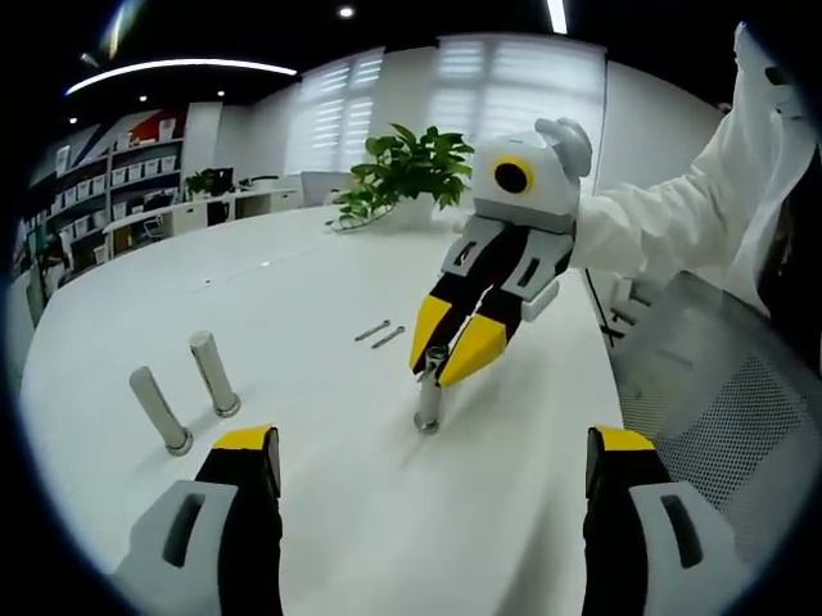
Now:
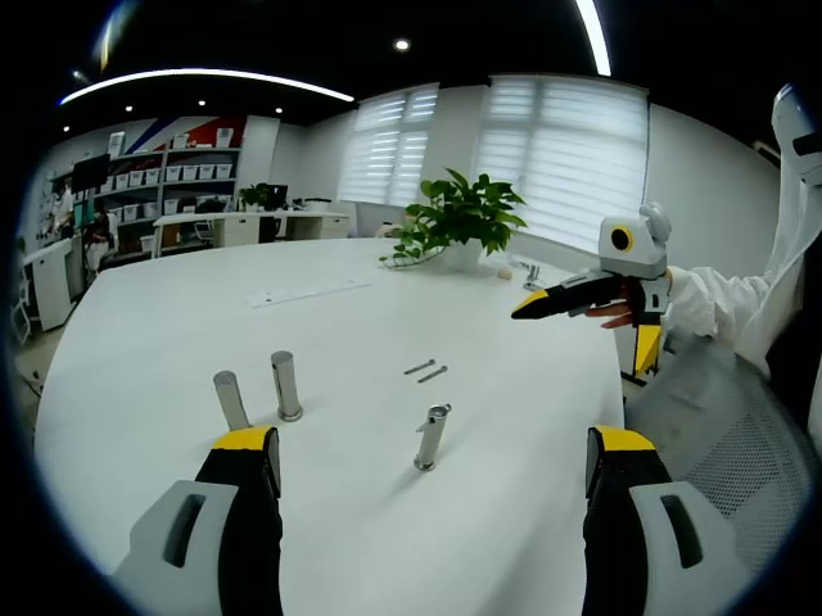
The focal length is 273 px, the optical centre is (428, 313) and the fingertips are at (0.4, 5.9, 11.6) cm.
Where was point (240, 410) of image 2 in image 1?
[166, 412]
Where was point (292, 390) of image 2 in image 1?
[221, 380]
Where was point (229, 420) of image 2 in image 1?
[157, 424]
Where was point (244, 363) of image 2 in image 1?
[180, 356]
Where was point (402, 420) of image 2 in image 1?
[360, 392]
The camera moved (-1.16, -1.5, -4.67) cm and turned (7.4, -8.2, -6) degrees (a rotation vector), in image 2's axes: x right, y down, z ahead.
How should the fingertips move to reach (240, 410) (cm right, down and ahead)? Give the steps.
Match in image 1: (166, 412)
Lens distortion: too large to triangulate
Estimated depth ≈ 16.7 cm
Right of the camera ≈ -14.8 cm
Down from the camera ≈ 7.7 cm
From the fingertips = (right, down, depth) - fingertips = (-14.8, 7.7, 16.7) - (0.4, 5.9, 11.6) = (-15.2, 1.8, 5.1) cm
If I closed now, would that point be between the fingertips? no
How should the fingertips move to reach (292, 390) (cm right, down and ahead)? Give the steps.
Match in image 1: (221, 380)
Lens distortion: too large to triangulate
Estimated depth ≈ 20.8 cm
Right of the camera ≈ -11.8 cm
Down from the camera ≈ 6.7 cm
From the fingertips = (right, down, depth) - fingertips = (-11.8, 6.7, 20.8) - (0.4, 5.9, 11.6) = (-12.2, 0.8, 9.2) cm
If I closed now, would that point be between the fingertips? no
